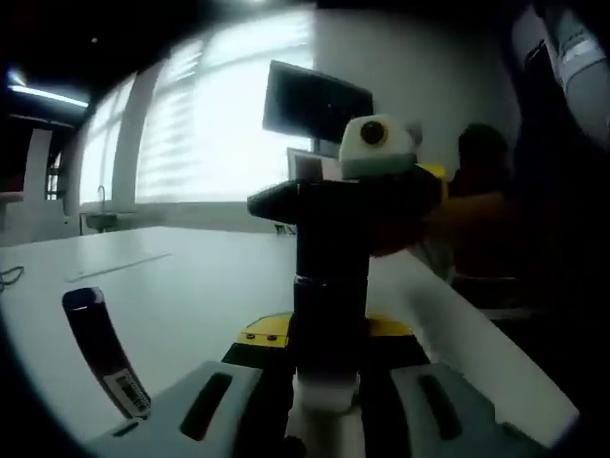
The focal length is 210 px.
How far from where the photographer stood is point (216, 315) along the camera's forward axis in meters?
0.206

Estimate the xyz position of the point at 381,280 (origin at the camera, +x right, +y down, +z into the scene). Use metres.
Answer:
(0.126, 0.087, 0.329)

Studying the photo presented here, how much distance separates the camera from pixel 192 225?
1467mm

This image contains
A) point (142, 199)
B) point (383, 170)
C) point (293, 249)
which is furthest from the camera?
point (142, 199)

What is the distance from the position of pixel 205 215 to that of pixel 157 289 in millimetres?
1308

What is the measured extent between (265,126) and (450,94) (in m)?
1.288

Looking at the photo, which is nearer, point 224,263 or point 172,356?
point 172,356

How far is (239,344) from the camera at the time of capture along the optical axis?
0.264 feet

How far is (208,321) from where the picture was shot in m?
0.191

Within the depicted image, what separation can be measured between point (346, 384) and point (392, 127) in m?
0.206

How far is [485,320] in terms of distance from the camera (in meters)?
0.151

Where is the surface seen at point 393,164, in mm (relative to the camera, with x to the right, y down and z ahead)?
(81, -59, 176)

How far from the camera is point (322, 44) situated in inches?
46.01

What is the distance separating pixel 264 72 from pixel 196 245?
1435mm

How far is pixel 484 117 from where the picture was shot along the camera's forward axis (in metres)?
0.934

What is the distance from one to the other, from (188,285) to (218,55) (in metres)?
2.129

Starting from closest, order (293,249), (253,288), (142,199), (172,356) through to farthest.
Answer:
(172,356)
(253,288)
(293,249)
(142,199)

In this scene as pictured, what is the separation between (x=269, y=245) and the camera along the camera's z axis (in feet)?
2.087

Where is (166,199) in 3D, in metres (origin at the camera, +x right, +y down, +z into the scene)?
(-1.180, -0.238, 1.505)

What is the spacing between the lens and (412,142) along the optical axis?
171 mm

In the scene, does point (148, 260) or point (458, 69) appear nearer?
point (148, 260)

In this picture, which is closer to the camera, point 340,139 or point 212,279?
point 212,279

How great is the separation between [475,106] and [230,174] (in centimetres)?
184.8
